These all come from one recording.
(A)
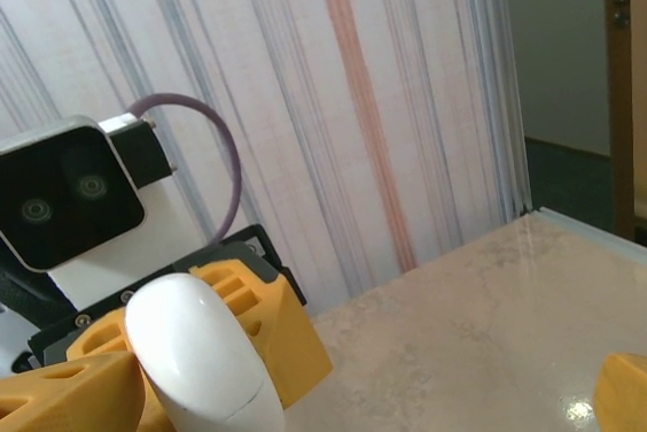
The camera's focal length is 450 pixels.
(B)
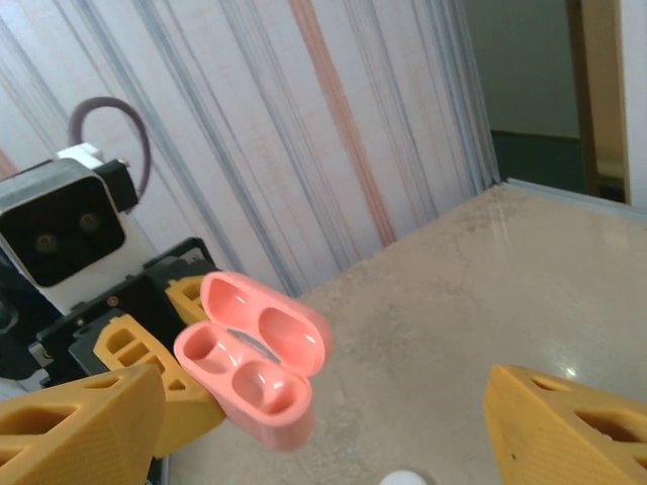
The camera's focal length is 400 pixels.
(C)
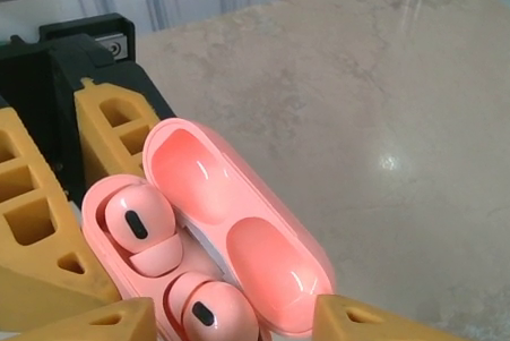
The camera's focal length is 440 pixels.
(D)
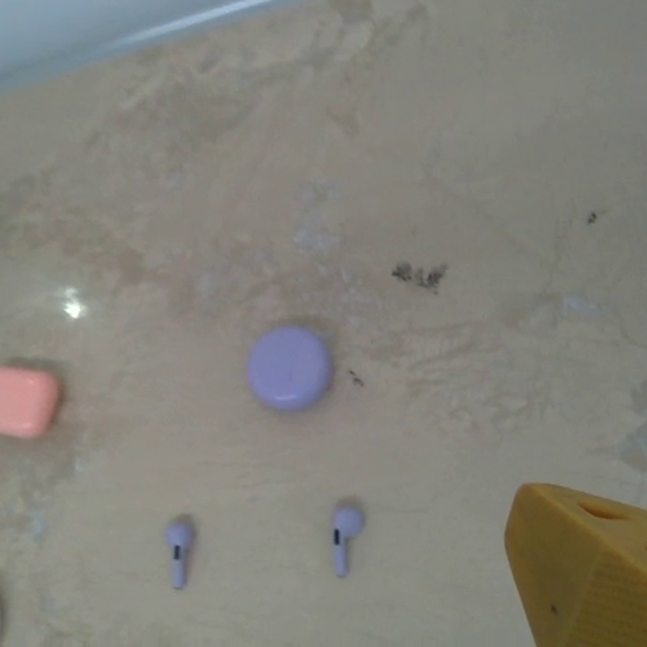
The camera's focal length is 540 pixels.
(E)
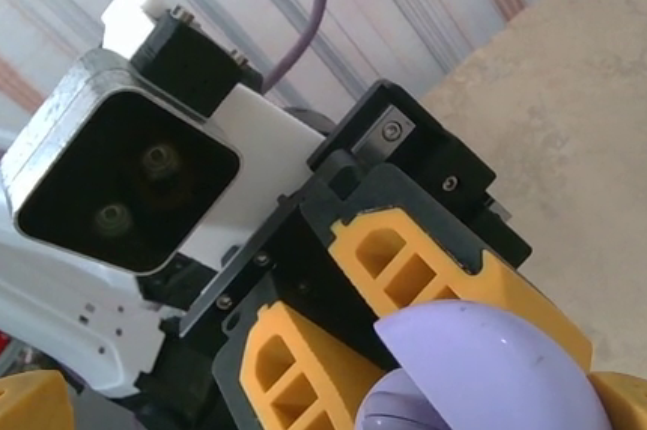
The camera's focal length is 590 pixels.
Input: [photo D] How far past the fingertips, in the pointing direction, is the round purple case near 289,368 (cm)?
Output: The round purple case near 289,368 lies ahead of the gripper tips, along the gripper axis, by 19.3 cm.
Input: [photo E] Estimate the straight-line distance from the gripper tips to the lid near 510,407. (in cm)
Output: The separation between the fingertips and the lid near 510,407 measures 3.0 cm.
